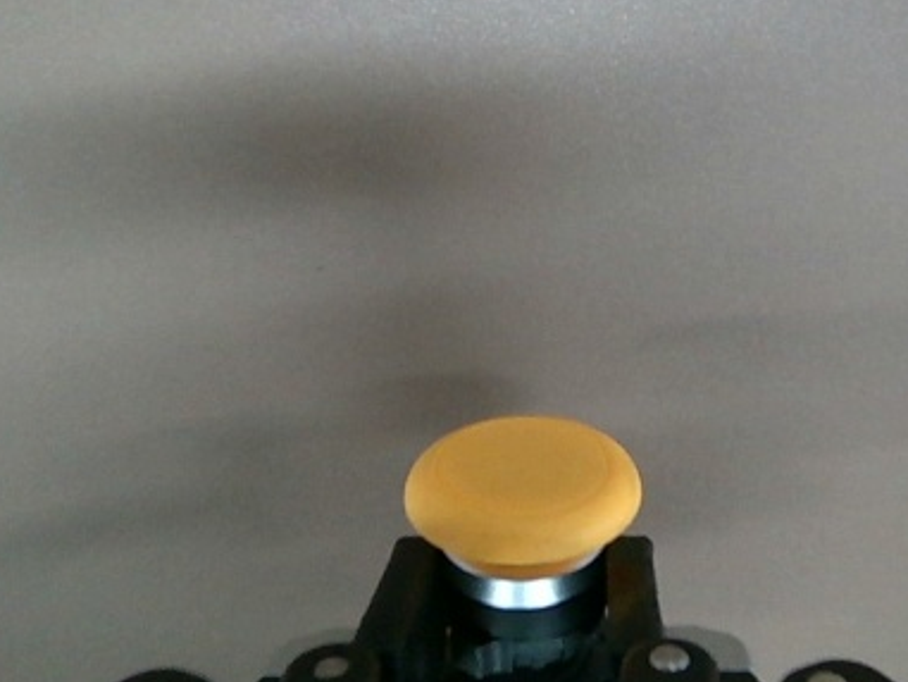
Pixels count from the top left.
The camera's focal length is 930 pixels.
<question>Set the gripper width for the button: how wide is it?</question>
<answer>Roughly 3.8 centimetres.</answer>
